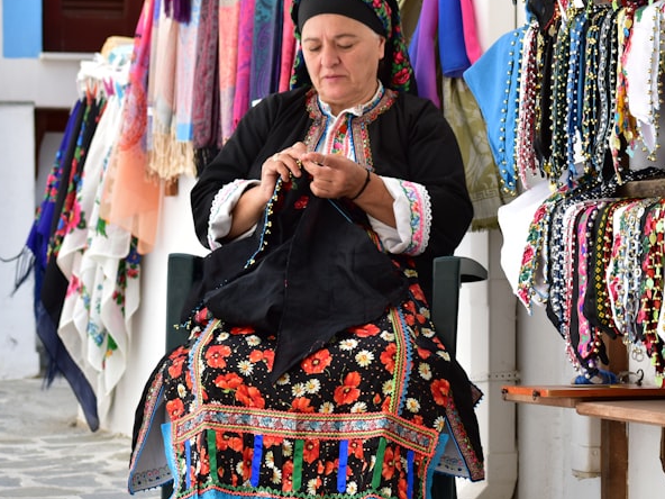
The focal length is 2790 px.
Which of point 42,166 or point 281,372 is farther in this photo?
point 42,166

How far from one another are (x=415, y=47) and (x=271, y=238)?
1177 mm

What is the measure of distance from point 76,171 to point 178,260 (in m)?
4.75

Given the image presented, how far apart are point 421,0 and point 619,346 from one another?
5.31 feet

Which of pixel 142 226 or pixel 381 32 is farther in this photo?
pixel 142 226

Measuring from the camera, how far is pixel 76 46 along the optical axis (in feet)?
52.7

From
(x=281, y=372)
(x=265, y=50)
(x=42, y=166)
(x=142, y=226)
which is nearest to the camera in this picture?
(x=281, y=372)

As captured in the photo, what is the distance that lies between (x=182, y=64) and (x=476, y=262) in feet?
11.7

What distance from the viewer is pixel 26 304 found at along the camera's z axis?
45.6ft

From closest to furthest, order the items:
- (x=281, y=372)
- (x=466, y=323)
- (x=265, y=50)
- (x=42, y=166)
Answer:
(x=281, y=372)
(x=466, y=323)
(x=265, y=50)
(x=42, y=166)

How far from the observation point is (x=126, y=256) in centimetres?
1062

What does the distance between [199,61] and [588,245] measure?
13.3 ft

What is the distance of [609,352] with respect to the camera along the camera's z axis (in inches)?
239

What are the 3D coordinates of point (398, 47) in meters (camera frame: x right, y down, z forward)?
(0.15, -0.47, 6.53)

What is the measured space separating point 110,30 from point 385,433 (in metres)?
10.8

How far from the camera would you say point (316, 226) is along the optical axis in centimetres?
605

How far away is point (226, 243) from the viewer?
624 centimetres

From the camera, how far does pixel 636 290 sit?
5.15 metres

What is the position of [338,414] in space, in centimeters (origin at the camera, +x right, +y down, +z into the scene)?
(1, 33, 564)

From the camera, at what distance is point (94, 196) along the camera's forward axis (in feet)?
35.0

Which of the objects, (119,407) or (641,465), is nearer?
(641,465)

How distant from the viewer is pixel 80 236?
35.6 ft

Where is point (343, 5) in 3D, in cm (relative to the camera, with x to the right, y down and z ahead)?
(2, -55, 626)
